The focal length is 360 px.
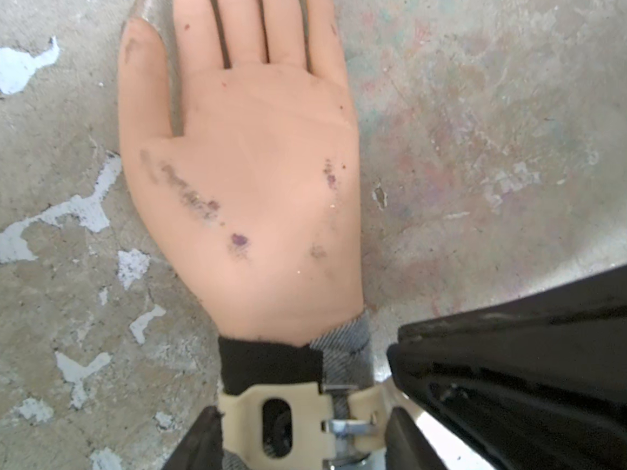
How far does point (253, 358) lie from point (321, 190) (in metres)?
0.055

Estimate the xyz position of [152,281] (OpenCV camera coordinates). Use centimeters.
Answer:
(-6.9, 1.8, 15.4)

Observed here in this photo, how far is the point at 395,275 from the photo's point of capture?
0.538 feet

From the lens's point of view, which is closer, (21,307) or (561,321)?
(561,321)

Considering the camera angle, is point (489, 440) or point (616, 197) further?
point (616, 197)

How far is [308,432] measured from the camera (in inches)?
3.90

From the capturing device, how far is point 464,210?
0.557 ft

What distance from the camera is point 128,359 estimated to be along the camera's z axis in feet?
0.492

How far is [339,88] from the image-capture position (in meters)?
0.141

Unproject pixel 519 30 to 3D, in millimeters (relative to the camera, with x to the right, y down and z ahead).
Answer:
(103, -96, 181)

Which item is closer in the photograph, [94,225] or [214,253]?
[214,253]

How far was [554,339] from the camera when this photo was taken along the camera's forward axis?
7.6 centimetres

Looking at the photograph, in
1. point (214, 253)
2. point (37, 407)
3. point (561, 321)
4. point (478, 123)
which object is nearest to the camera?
point (561, 321)

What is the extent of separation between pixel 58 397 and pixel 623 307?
7.33 inches

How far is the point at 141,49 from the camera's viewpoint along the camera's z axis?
12.5cm

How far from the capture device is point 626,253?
176mm

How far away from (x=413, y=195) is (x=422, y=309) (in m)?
0.048

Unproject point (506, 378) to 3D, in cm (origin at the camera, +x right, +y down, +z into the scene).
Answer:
(4.3, 3.0, 8.4)

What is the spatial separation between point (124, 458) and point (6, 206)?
0.361 ft

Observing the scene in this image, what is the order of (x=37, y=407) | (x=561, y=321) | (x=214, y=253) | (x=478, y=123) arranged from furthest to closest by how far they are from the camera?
1. (x=478, y=123)
2. (x=37, y=407)
3. (x=214, y=253)
4. (x=561, y=321)

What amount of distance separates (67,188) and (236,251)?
9.6 centimetres

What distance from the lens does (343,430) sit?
0.328 feet

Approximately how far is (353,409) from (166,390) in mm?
87
